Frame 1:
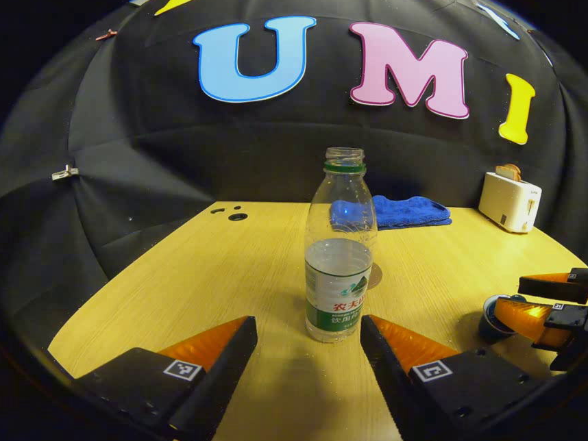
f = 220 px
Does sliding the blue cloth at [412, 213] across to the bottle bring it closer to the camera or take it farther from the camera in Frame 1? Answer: closer
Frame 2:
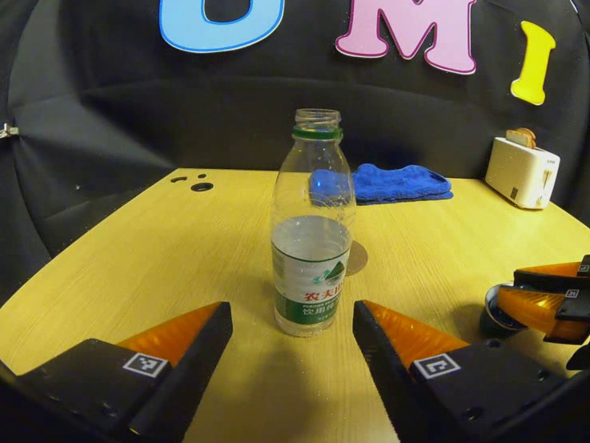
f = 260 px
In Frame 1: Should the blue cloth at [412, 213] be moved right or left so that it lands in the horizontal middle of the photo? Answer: left
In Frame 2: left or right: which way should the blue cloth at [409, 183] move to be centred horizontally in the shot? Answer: left
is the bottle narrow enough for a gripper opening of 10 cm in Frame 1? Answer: yes
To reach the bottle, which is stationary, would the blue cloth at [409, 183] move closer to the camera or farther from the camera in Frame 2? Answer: closer
